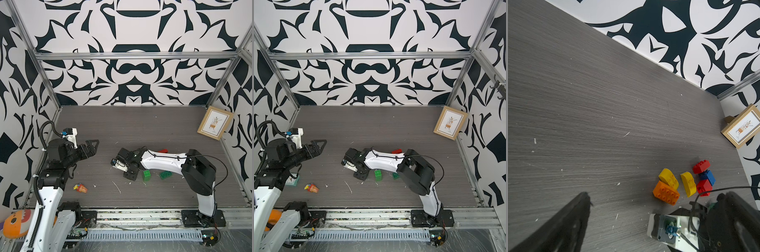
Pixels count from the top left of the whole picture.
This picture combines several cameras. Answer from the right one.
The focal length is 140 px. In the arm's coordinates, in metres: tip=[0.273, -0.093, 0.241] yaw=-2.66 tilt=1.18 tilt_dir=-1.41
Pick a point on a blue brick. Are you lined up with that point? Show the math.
Blue brick: at (709, 177)
Spot straight below the gripper: (574, 214)
Error right in the picture: about 0.378 m
Error up in the picture: about 0.110 m
Picture right, in the arm's axes = (cos(yaw), sin(yaw)) = (cos(-2.66), sin(-2.66)) = (-0.886, -0.463)
Picture up, in the arm's axes = (-sin(yaw), cos(yaw)) = (0.463, -0.886)
Move = error right * picture right + error up * picture up = 0.378 * (-0.886, -0.463) + 0.110 * (0.463, -0.886) = (-0.284, -0.272) m
New position = tip + move = (0.273, -0.093) + (-0.284, -0.272) = (-0.011, -0.365) m
Distance to move = sqrt((-0.284)^2 + (-0.272)^2) = 0.393 m
Lined up (within 0.02 m)? 0.393 >= 0.02, so no
